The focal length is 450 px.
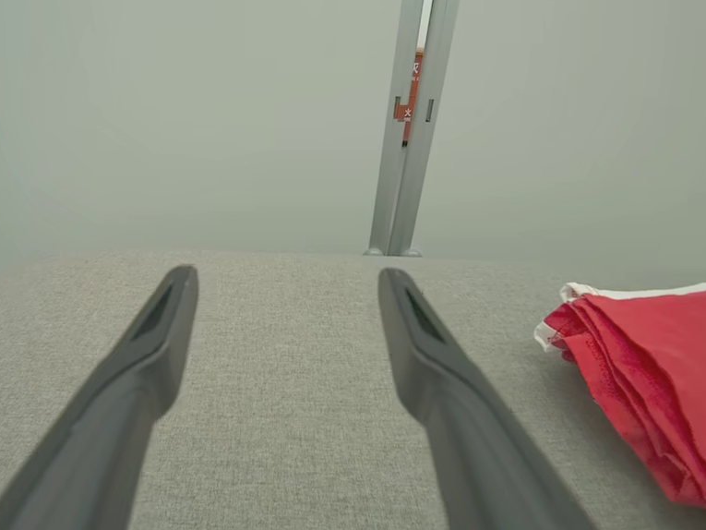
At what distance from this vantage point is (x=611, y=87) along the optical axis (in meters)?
0.764

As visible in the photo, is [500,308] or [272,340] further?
[500,308]

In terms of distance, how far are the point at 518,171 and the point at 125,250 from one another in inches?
25.24

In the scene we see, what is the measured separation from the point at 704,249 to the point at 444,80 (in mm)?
604

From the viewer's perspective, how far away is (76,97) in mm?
638

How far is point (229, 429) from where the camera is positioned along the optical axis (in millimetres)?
261

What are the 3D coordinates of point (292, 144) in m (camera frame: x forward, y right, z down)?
(0.729, -0.097, -0.197)

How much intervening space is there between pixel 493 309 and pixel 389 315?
0.337 meters

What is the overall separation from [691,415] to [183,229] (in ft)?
2.313

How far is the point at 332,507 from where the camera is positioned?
23.0cm

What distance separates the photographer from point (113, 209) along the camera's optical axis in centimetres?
72.6

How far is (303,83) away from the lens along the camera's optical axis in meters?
0.690

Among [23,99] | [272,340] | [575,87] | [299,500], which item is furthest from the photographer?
[575,87]

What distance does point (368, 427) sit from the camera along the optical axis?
0.278 metres

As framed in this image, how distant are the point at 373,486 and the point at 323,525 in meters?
0.036

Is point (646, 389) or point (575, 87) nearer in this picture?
point (646, 389)

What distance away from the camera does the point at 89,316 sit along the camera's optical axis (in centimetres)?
34.3

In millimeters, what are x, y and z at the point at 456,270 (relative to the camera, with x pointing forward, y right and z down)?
(497, 107, 5)

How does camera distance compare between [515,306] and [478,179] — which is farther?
[478,179]

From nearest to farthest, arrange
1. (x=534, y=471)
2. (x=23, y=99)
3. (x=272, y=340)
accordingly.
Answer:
(x=534, y=471) < (x=272, y=340) < (x=23, y=99)

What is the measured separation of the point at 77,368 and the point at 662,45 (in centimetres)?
89.8

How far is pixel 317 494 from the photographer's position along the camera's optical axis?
23.5cm

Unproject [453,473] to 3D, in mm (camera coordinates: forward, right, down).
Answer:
(72, 15, 32)
